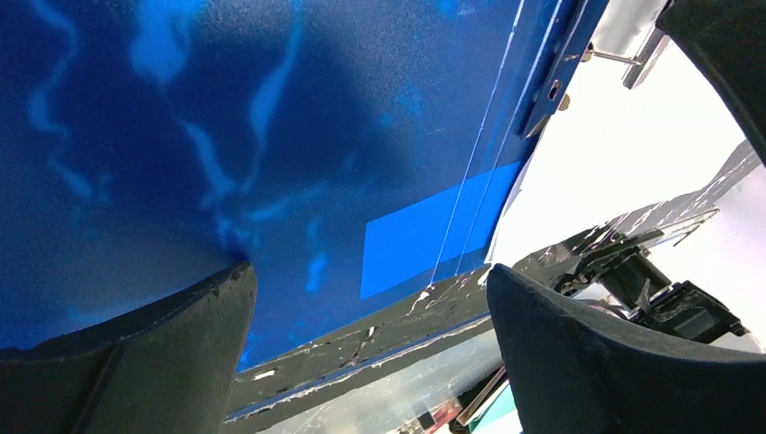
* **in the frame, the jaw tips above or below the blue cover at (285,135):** below
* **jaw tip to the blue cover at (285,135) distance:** 6 cm
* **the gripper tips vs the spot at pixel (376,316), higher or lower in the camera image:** higher
